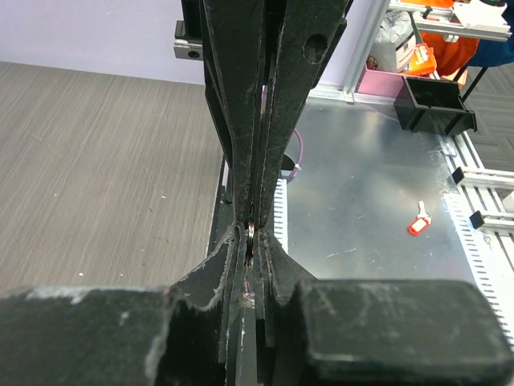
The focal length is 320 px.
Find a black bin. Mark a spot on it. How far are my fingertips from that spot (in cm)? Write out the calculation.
Where the fingertips would meet: pixel (250, 233), depth ≈ 14.9 cm
Black bin: pixel (445, 117), depth ≈ 71.7 cm
Forward = object depth - fingertip depth = 71.7 - 14.9 = 56.8 cm
Right of the fingertips ≈ 43.4 cm
Down from the fingertips ≈ -19.6 cm
Distance = √(forward² + right² + down²) = √(56.8² + 43.4² + (-19.6)²) = 74.1 cm
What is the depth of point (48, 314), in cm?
3.2
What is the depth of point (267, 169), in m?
0.129
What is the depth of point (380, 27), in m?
0.727
